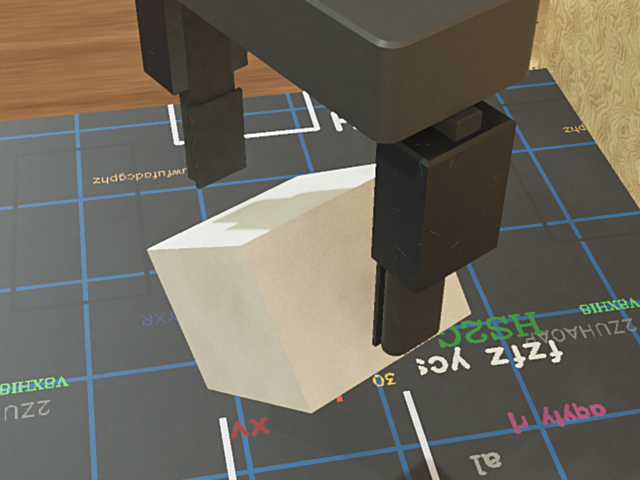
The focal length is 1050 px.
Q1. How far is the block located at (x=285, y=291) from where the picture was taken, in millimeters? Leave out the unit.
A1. 313

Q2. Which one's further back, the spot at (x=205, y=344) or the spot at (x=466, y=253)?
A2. spot at (x=205, y=344)

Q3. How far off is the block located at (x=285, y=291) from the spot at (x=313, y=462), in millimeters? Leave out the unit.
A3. 113

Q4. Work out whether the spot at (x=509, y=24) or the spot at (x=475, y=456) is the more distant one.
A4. spot at (x=475, y=456)

